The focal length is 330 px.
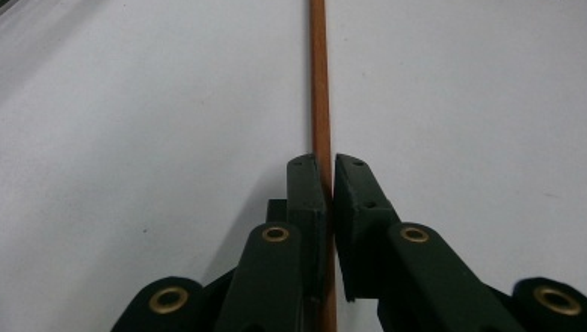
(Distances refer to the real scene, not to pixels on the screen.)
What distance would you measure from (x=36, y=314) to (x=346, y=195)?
91mm

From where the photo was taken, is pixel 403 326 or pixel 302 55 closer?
pixel 403 326

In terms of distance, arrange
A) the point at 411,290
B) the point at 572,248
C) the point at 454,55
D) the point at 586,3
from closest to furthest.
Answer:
1. the point at 411,290
2. the point at 572,248
3. the point at 454,55
4. the point at 586,3

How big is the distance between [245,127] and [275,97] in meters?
0.02

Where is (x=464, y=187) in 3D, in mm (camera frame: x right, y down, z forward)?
(66, 8, 126)

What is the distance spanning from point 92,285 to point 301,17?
0.442 feet

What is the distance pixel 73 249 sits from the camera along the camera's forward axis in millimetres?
99

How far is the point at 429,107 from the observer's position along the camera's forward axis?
0.459 ft

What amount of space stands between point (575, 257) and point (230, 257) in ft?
0.41

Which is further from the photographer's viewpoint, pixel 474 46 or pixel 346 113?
pixel 474 46

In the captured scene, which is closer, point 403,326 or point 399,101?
point 403,326

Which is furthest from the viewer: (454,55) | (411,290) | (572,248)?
(454,55)

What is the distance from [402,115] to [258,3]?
8.5 centimetres

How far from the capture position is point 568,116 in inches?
5.87

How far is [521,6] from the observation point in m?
0.18

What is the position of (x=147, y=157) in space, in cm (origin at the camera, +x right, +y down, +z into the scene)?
(-5.1, -0.3, 11.4)

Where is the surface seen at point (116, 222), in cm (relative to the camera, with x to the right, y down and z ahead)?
(-5.6, 1.8, 10.4)

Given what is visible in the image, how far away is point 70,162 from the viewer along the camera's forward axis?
11.0cm

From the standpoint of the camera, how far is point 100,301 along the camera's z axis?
0.09 m

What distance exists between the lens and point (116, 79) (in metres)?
0.13

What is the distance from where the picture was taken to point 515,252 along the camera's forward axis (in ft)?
0.39

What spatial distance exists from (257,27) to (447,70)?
0.09 m

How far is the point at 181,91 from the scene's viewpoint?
0.417 ft
